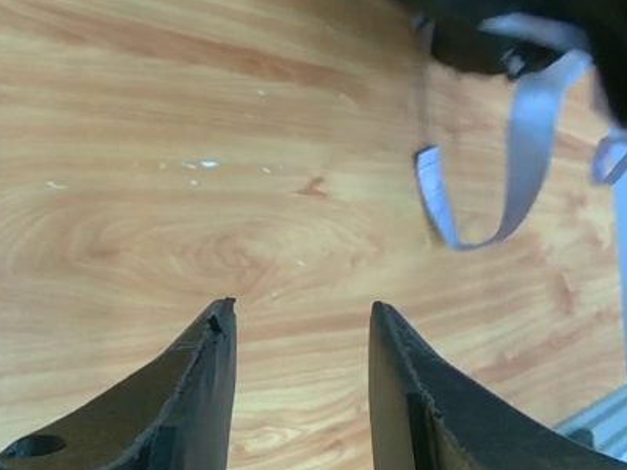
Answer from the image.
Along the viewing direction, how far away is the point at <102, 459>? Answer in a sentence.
The point at <102, 459> appears at a camera distance of 6.8 centimeters.
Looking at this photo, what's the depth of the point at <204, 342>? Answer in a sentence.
The point at <204, 342> lies at roughly 11.5 centimeters from the camera.
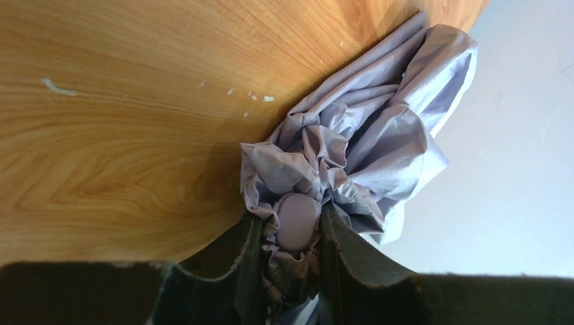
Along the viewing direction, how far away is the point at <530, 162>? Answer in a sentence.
The point at <530, 162> appears at a camera distance of 60.6 centimeters.
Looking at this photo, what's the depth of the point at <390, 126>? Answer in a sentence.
The point at <390, 126> lies at roughly 16.7 centimeters from the camera.
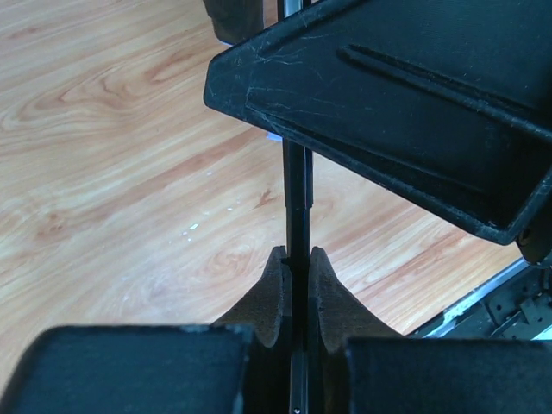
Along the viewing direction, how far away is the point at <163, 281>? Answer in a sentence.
The point at <163, 281> appears at a camera distance of 36.5 centimeters.
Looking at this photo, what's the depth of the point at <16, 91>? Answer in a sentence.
The point at <16, 91> lies at roughly 35.7 centimeters from the camera.
